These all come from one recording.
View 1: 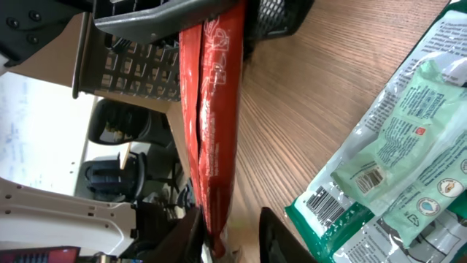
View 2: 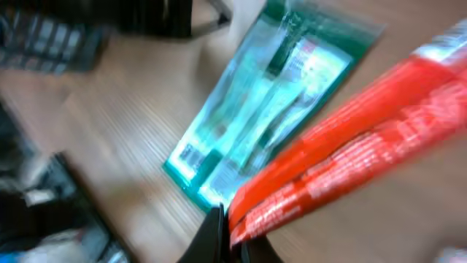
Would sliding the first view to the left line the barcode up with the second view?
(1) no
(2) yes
2

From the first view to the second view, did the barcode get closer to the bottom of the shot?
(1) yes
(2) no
2

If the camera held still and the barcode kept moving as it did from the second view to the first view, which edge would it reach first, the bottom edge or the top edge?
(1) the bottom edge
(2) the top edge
1

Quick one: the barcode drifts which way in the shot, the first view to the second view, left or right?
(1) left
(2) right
1

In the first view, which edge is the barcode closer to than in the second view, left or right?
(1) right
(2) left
1

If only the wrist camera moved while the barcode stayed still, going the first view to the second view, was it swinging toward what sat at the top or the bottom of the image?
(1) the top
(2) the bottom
2

